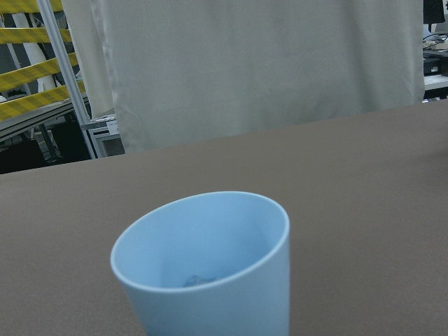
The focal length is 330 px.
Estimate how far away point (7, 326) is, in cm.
23.1
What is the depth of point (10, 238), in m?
0.365
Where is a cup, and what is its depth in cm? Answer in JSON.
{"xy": [201, 265], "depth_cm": 17.6}
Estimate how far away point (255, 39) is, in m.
1.037
